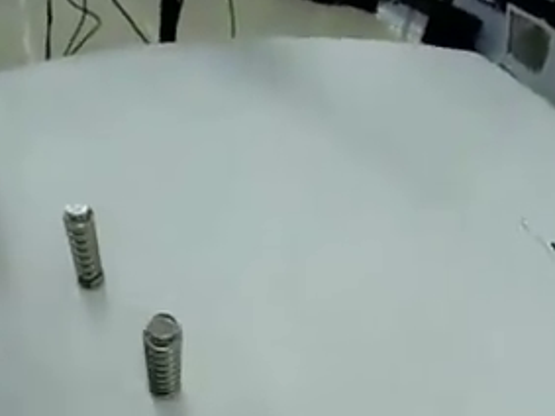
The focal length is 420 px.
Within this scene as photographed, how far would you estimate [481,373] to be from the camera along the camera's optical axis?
0.232 metres

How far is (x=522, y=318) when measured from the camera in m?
0.280

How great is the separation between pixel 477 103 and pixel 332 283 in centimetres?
54.1

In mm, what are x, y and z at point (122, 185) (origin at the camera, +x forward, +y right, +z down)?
(294, -114, -19)

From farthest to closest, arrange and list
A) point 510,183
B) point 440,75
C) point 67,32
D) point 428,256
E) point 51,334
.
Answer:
point 67,32, point 440,75, point 510,183, point 428,256, point 51,334

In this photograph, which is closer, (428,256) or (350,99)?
(428,256)

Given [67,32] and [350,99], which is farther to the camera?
[67,32]

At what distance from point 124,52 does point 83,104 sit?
0.524 ft

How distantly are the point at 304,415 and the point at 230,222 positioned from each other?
0.466 ft

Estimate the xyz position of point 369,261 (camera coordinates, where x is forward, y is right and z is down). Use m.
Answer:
(0.286, 0.065, 0.036)

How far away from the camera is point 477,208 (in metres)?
0.379

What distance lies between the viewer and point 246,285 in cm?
24.7

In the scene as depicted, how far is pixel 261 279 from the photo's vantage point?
25.3 centimetres

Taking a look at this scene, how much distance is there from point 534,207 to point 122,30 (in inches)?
105.43

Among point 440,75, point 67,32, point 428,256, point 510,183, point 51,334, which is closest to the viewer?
point 51,334

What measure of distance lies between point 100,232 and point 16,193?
84 millimetres

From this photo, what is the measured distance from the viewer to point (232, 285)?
0.802ft

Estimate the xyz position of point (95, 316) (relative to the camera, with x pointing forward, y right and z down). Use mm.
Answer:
(206, -99, 59)

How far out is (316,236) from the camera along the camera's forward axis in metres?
0.294

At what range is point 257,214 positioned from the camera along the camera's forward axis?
0.978 ft

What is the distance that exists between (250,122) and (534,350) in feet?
1.050

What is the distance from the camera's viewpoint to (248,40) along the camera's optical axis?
23.82 inches

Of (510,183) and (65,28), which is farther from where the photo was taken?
(65,28)
